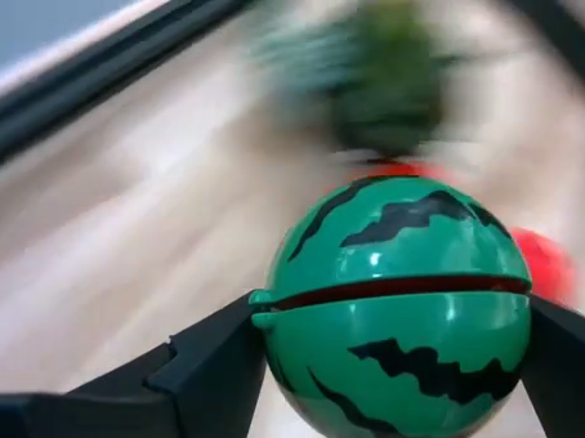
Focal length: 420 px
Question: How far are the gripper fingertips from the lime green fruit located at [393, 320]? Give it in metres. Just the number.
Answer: 0.036

